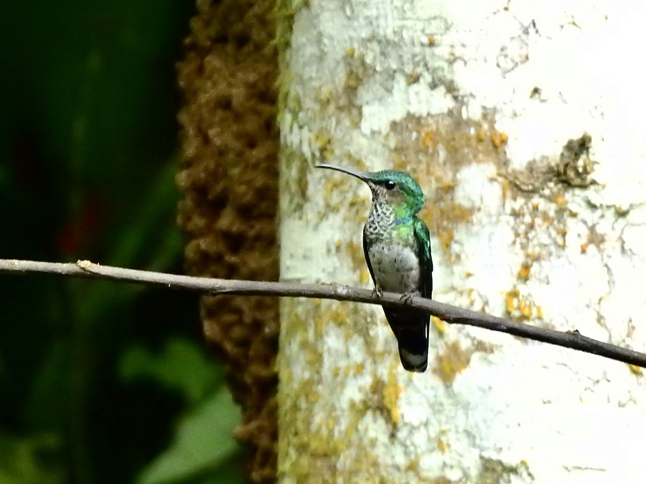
Operator: Is the breadth of the hummingbird smaller than 1 centimetre?
Robot: No
